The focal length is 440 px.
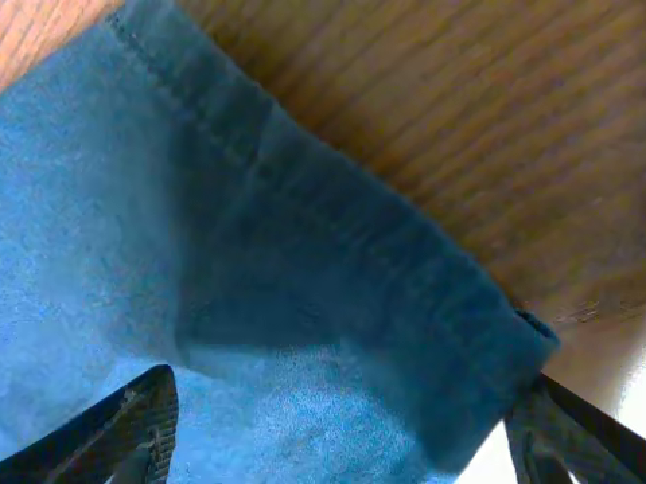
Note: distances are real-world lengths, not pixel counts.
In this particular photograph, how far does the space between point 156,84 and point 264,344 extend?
65mm

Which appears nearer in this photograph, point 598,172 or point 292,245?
point 598,172

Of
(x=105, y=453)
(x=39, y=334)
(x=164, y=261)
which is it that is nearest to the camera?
(x=105, y=453)

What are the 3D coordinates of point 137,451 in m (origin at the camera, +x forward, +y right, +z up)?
(0.080, -0.033, -0.038)

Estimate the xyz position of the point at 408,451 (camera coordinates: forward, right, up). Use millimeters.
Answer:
(101, 20, -49)

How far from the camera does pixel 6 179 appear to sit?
12.6cm

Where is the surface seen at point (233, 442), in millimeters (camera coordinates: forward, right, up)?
(121, -25, -56)

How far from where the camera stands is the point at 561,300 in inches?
3.33

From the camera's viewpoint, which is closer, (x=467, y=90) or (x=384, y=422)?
(x=467, y=90)

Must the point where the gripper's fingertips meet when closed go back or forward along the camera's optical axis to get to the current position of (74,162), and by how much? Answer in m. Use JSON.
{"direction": "forward", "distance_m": 0.020}

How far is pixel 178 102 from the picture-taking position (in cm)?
9.8

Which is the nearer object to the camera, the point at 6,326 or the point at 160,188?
the point at 160,188

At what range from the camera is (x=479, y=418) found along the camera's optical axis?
90 mm

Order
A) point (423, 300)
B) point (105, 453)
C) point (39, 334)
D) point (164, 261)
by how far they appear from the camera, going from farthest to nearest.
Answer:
point (39, 334) > point (164, 261) > point (423, 300) > point (105, 453)

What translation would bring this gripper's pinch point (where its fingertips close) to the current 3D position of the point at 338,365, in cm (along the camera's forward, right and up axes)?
(0.7, 0.1, 0.6)

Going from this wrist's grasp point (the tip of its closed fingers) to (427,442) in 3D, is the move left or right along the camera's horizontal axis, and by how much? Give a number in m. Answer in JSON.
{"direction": "right", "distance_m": 0.021}

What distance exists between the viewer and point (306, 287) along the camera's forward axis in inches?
3.88

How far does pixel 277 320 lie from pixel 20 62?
4.00 inches

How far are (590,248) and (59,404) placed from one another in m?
0.163

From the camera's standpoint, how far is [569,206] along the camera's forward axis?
0.261 feet

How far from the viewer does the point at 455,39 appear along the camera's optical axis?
0.079m

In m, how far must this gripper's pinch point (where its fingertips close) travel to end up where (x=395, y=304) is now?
0.025

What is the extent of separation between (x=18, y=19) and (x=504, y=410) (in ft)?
0.507

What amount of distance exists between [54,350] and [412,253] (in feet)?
0.397

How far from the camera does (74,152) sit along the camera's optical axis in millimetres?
114

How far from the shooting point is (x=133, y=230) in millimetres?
114

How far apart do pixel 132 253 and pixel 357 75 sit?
0.242ft
